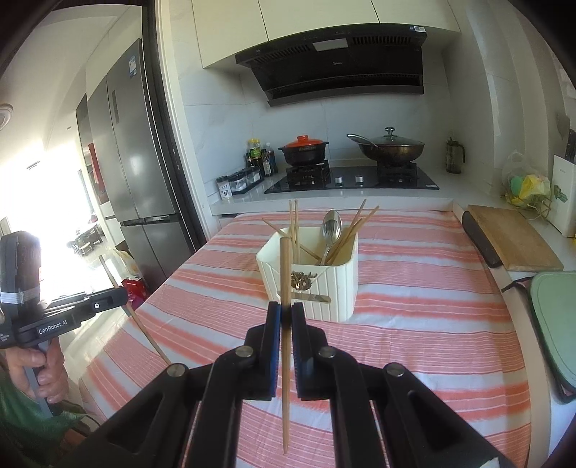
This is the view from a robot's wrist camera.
hey which is further back, the surface at x=268, y=346 or the holder @ x=324, y=284 Answer: The holder @ x=324, y=284
The surface at x=252, y=264 is less than 1m from camera, true? Yes or no? Answer: Yes
So how far away from us is the surface at x=240, y=96 in this picture, in m? Answer: 1.127m
From this vantage point, how far off is the surface at x=438, y=310, in m? Answer: 0.323m
